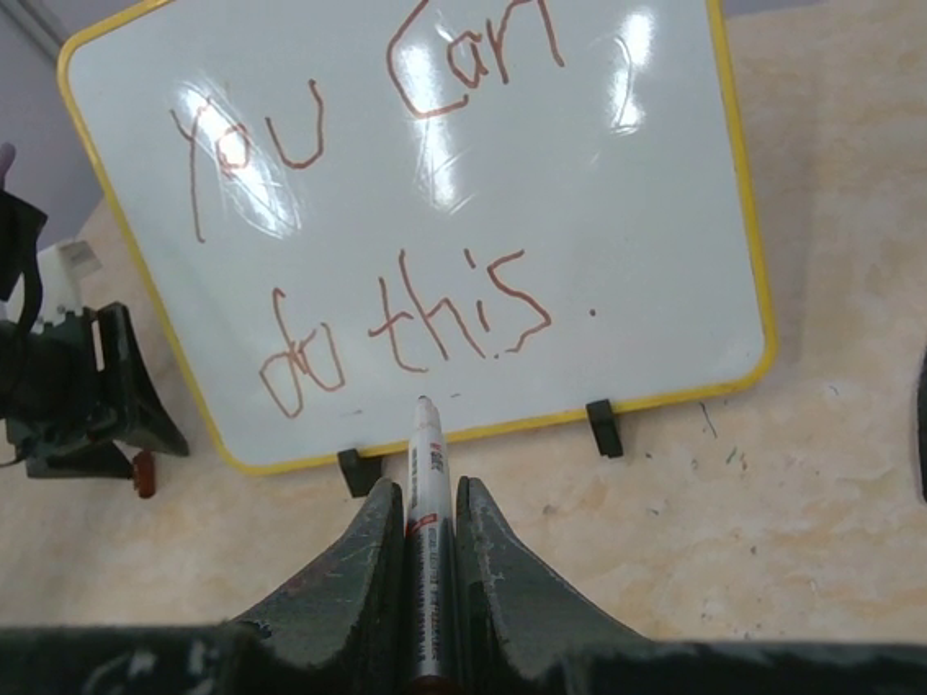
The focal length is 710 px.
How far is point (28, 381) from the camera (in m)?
0.44
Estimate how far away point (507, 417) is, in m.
0.41
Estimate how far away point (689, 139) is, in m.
0.33
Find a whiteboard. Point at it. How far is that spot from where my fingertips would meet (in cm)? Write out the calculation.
Where the fingertips would meet: at (436, 494), depth: about 14.9 cm
Whiteboard: at (644, 262), depth: about 35.8 cm
Ahead = object depth - fingertip depth = 35.8 - 14.9 = 20.9 cm
Right of the fingertips: about 10.0 cm
Down from the fingertips: about -8.9 cm
Distance = sqrt(ahead^2 + right^2 + down^2) = sqrt(20.9^2 + 10.0^2 + (-8.9)^2) = 24.8 cm
